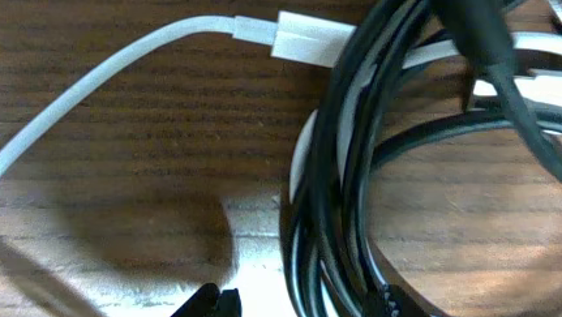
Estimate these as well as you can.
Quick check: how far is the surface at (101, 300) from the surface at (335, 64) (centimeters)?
7.7 cm
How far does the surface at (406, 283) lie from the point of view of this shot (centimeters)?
11.3 cm
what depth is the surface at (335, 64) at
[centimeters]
8.8 cm
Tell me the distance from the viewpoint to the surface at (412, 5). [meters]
0.085 m
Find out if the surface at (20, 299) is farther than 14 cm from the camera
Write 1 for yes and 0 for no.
0
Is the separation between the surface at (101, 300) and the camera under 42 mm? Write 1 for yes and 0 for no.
0
